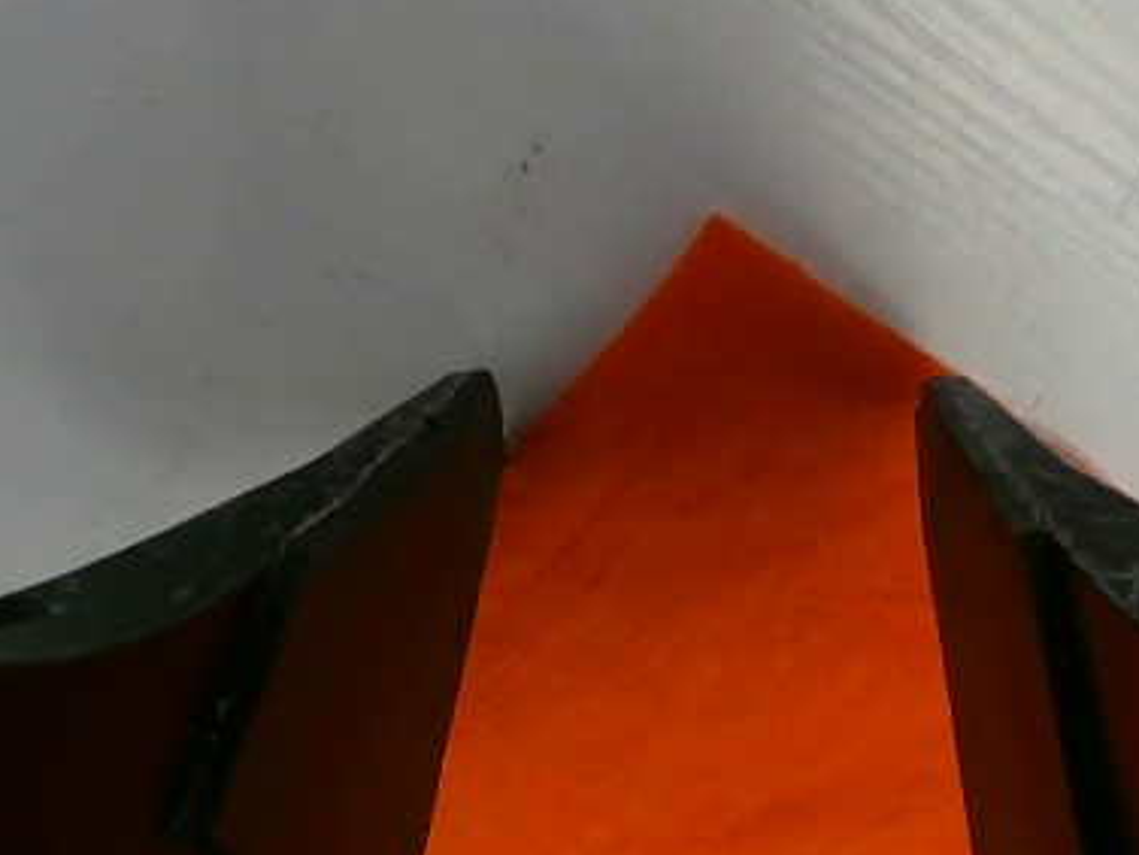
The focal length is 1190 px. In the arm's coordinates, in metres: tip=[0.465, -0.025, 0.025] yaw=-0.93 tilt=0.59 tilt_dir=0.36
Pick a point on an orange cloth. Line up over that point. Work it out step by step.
Orange cloth: at (698, 786)
Spot straight below the gripper: (697, 383)
Offset right in the image ≈ 0.000 m
Offset up in the image ≈ -0.067 m
Image right, in the arm's axes = (cos(yaw), sin(yaw)) = (cos(-0.93), sin(-0.93)) = (0.598, -0.802)
Image up, in the arm's axes = (-sin(yaw), cos(yaw)) = (0.802, 0.598)
Move = offset right · image right + offset up · image up = 0.000 · (0.598, -0.802) + (-0.067) · (0.802, 0.598) = (-0.054, -0.040) m
Target = tip + move = (0.465, -0.025) + (-0.054, -0.040) = (0.411, -0.065) m
Length of the move = √((-0.054)² + (-0.040)²) = 0.067 m
Lined up to begin with (within 0.02 m)? 0.067 ≥ 0.02, so no
